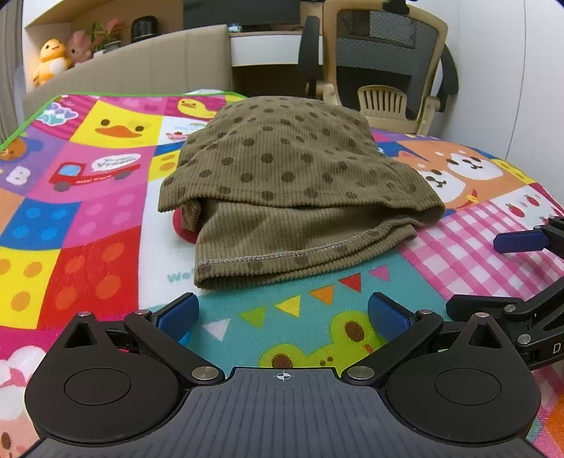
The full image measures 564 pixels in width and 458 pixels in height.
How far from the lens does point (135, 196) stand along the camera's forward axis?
263 mm

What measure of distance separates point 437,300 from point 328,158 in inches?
5.60

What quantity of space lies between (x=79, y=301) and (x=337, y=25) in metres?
0.988

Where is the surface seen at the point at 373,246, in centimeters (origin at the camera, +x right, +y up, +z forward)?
(6.7, -1.0, 18.7)

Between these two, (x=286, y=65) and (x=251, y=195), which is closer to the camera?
(x=251, y=195)

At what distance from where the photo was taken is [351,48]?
735 millimetres

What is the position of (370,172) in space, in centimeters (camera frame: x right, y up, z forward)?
(7.9, 5.5, 22.3)

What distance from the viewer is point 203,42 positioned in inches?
36.34

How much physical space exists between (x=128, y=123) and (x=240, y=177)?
0.485 meters

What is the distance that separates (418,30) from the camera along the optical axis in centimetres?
61.1

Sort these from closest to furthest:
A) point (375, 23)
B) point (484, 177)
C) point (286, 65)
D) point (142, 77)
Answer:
point (484, 177) < point (375, 23) < point (142, 77) < point (286, 65)

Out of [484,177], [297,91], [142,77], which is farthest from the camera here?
[297,91]

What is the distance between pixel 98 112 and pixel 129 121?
8.7 centimetres

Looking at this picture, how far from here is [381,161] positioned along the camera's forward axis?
244 millimetres

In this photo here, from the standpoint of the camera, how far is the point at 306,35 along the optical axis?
695 mm

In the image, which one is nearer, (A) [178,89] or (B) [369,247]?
(B) [369,247]

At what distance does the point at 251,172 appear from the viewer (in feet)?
0.653

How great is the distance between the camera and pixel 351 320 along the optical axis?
145mm

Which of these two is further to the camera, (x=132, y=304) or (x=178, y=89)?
(x=178, y=89)

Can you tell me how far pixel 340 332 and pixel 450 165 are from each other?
0.340 meters

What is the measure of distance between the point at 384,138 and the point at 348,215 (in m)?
0.300

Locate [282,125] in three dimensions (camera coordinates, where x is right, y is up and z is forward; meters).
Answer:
(0.000, 0.098, 0.226)

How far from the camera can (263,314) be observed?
150 millimetres
